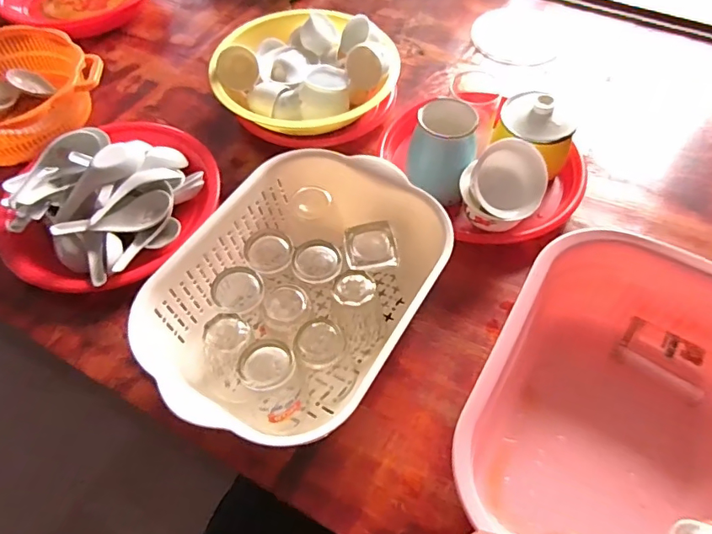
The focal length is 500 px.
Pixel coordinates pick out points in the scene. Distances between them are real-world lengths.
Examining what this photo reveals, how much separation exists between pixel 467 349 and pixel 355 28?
46.3 centimetres

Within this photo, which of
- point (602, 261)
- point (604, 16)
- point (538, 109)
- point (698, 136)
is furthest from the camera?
point (604, 16)

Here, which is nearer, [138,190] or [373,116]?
[138,190]

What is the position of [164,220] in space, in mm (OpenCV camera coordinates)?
(-223, -54, 580)

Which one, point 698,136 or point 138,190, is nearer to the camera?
point 138,190

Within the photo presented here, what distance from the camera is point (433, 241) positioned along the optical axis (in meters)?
0.519

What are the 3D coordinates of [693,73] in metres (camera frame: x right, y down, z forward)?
(0.494, -0.283, 0.734)

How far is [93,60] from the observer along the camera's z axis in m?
0.680

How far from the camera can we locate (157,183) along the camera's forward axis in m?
0.594

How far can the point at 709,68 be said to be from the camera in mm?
736

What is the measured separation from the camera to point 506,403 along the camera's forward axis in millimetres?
483

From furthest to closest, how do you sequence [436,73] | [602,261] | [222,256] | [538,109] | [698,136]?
[436,73] → [698,136] → [538,109] → [222,256] → [602,261]

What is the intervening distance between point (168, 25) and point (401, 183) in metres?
0.586

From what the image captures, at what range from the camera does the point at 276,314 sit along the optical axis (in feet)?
1.493

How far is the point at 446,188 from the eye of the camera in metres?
0.576

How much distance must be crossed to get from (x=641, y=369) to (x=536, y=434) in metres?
0.116

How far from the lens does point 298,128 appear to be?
669 millimetres

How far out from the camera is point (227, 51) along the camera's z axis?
0.677 meters

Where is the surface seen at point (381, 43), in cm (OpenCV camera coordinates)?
(3.4, -30.5, 68.0)

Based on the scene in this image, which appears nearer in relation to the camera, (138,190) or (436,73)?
(138,190)

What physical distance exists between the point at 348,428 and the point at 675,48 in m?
0.775

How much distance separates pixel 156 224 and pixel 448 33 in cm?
56.6

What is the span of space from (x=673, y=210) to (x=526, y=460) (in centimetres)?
37.0
